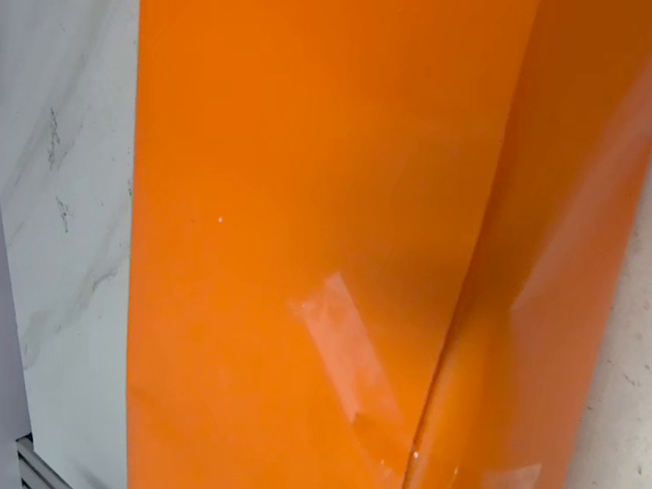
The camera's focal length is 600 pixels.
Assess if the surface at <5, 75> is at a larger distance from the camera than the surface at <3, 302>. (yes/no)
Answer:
No.
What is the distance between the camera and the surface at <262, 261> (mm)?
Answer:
About 151 millimeters.
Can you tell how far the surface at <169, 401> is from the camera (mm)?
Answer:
About 197 millimeters.
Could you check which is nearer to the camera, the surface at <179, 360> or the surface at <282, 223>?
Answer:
The surface at <282, 223>.
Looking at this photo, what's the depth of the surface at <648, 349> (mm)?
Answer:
About 160 millimeters.
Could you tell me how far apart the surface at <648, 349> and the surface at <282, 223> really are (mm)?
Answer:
About 106 millimeters.
